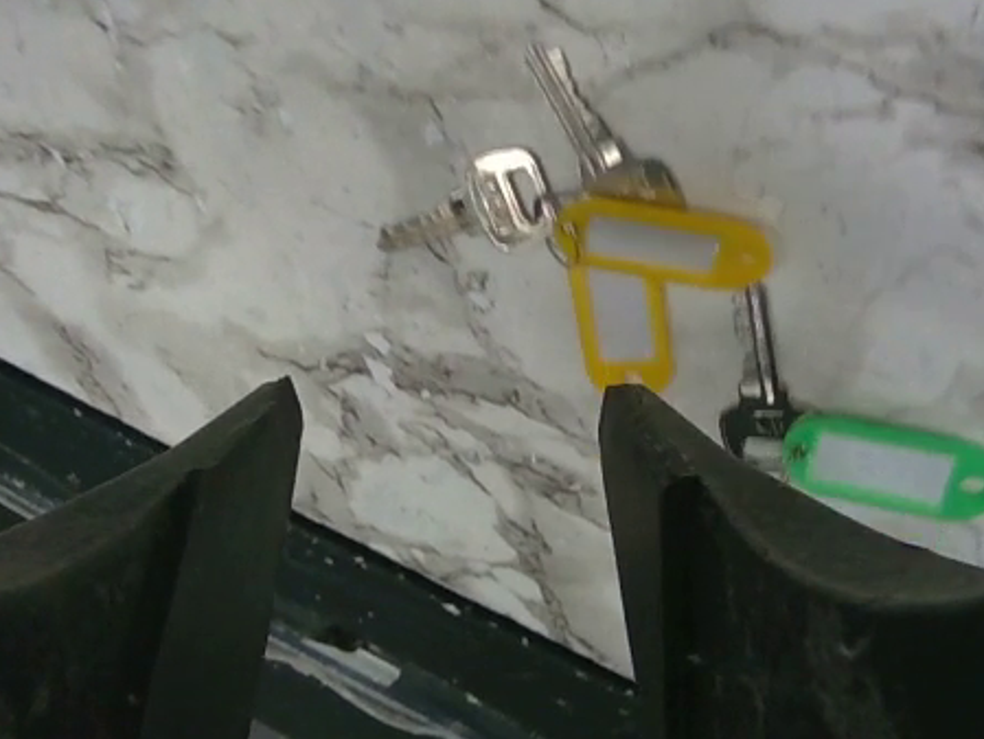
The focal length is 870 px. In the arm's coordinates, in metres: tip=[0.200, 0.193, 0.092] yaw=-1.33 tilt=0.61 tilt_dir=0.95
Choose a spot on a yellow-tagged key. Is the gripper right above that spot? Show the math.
Yellow-tagged key: at (671, 244)
Spot straight below the gripper: (570, 260)
Error right in the image ≈ 0.022 m
Error up in the image ≈ 0.006 m
Image right, in the arm's axes = (cos(yaw), sin(yaw)) = (cos(-1.33), sin(-1.33)) = (0.238, -0.971)
Image up, in the arm's axes = (-sin(yaw), cos(yaw)) = (0.971, 0.238)
Move = error right × image right + error up × image up = 0.022 × (0.238, -0.971) + 0.006 × (0.971, 0.238) = (0.011, -0.020) m
Target = tip + move = (0.200, 0.193) + (0.011, -0.020) = (0.211, 0.173) m
Length of the move = √(0.011² + (-0.020)²) = 0.023 m
Lined up (within 0.02 m)? 0.023 ≥ 0.02, so no
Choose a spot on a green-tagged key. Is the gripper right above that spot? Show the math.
Green-tagged key: at (842, 457)
Spot straight below the gripper: (570, 260)
Error right in the image ≈ 0.068 m
Error up in the image ≈ -0.043 m
Image right, in the arm's axes = (cos(yaw), sin(yaw)) = (cos(-1.33), sin(-1.33)) = (0.238, -0.971)
Image up, in the arm's axes = (-sin(yaw), cos(yaw)) = (0.971, 0.238)
Move = error right × image right + error up × image up = 0.068 × (0.238, -0.971) + (-0.043) × (0.971, 0.238) = (-0.026, -0.076) m
Target = tip + move = (0.200, 0.193) + (-0.026, -0.076) = (0.174, 0.117) m
Length of the move = √((-0.026)² + (-0.076)²) = 0.080 m
Lined up (within 0.02 m)? 0.080 ≥ 0.02, so no
